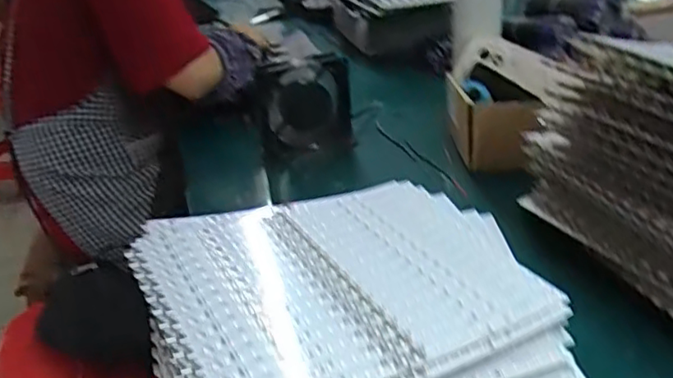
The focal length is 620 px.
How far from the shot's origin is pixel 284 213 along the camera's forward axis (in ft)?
2.030

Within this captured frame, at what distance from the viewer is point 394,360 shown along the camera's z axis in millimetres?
437

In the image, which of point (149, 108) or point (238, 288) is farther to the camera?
point (149, 108)

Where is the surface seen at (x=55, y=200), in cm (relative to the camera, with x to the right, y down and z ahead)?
(-45.3, 1.8, 99.3)

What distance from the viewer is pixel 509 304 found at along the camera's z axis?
495 mm

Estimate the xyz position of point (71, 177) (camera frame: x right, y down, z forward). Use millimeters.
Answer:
(-428, -19, 995)

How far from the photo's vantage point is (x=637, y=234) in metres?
0.528

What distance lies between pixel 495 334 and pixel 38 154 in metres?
0.792

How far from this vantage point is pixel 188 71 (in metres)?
0.959

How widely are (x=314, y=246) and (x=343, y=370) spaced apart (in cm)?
15.6

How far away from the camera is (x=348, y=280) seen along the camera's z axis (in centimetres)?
51.9

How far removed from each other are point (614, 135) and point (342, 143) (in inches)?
16.40

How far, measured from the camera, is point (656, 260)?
514mm

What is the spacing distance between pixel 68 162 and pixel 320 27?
3.156ft

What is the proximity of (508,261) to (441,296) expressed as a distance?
85 mm

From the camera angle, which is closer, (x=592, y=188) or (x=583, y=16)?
(x=592, y=188)

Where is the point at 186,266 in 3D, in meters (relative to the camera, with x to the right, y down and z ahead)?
(-0.127, 0.065, 0.520)

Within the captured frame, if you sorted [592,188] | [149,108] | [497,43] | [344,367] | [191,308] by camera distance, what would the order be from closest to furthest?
[344,367]
[191,308]
[592,188]
[497,43]
[149,108]

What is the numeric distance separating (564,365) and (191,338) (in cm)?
27.0

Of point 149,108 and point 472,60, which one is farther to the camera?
point 149,108

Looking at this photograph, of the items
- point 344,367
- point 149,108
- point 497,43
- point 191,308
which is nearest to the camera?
point 344,367

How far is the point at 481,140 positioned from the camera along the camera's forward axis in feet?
2.408

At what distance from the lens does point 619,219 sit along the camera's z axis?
1.780 feet
